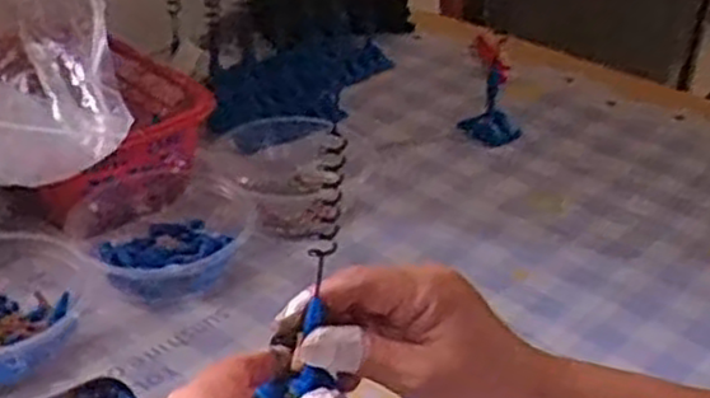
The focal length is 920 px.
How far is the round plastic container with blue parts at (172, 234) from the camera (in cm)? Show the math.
Edge pixels: (65, 229), (254, 229)
True size ≈ 12.4 cm
Size in the image = 254 − 65 = 189 px
Distance from the camera = focal length × true size / size in the image = 920 × 12.4 / 189 = 60.4 cm
